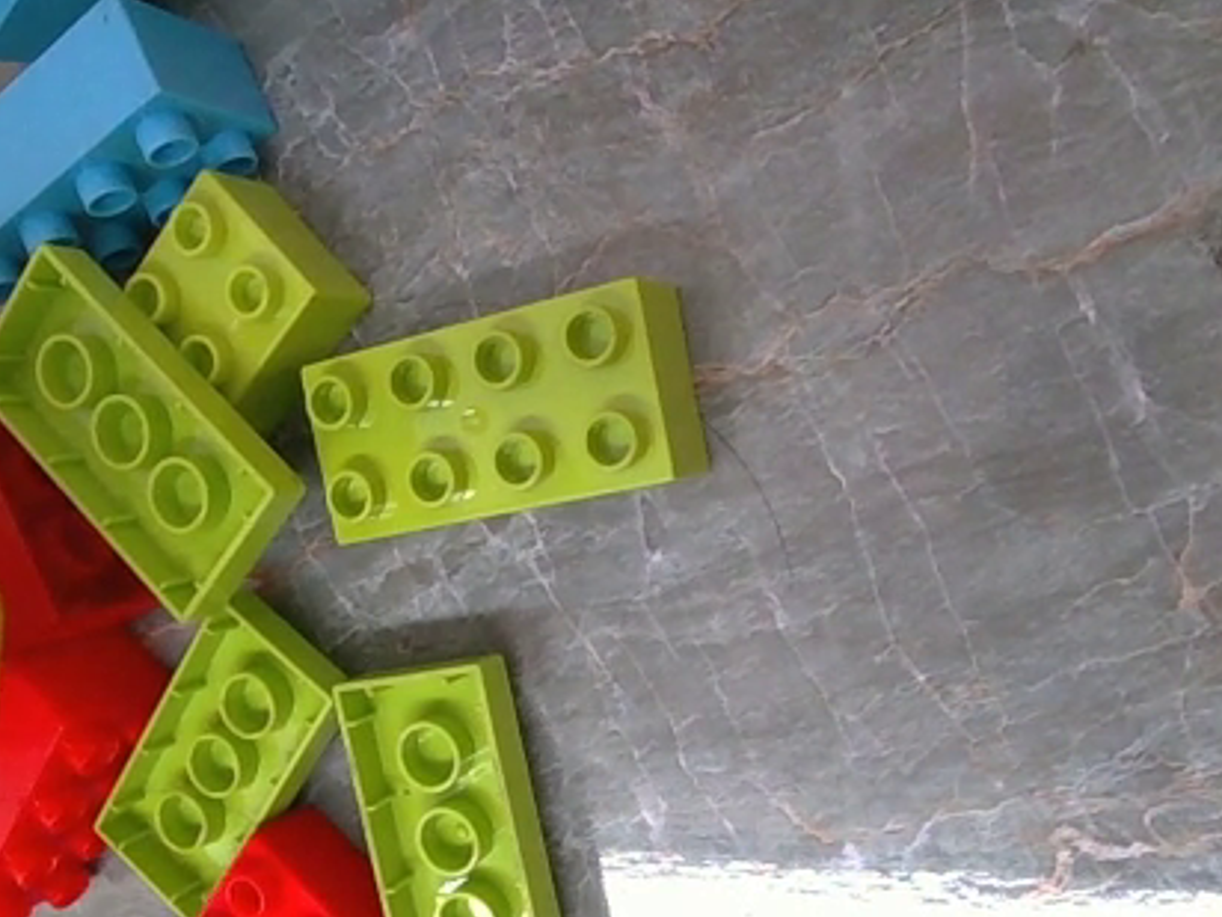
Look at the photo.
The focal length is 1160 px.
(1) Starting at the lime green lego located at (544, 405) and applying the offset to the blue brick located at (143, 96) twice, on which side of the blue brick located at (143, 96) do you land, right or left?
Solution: left
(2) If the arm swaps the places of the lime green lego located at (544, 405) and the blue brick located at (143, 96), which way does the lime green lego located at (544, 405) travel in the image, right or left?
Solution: left
